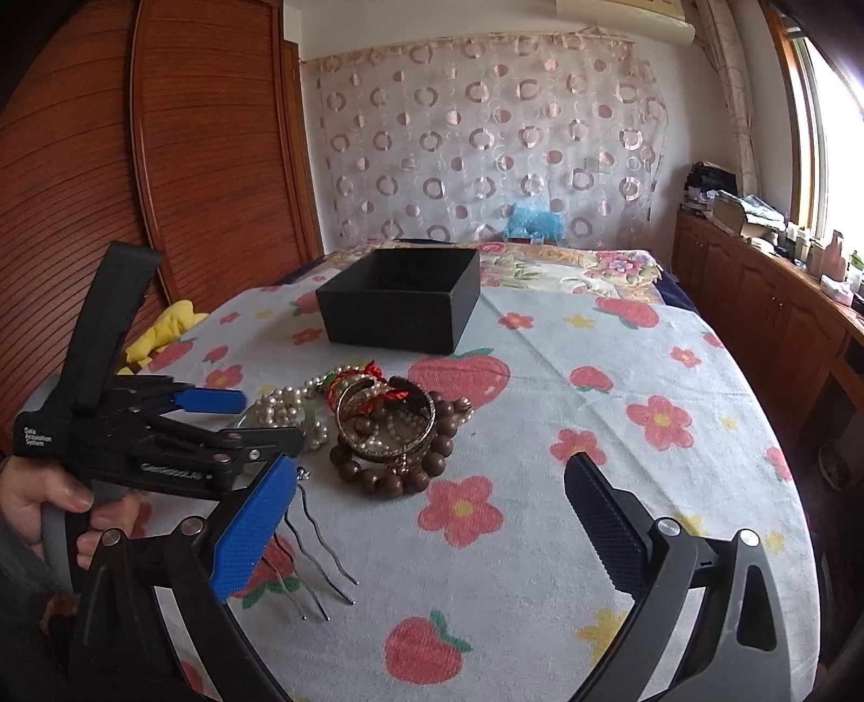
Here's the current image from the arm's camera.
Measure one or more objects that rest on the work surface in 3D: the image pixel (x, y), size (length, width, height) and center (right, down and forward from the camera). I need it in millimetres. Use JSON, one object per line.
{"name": "brown wooden bead bracelet", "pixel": [427, 424], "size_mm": [83, 75, 22], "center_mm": [-21, 52, 195]}

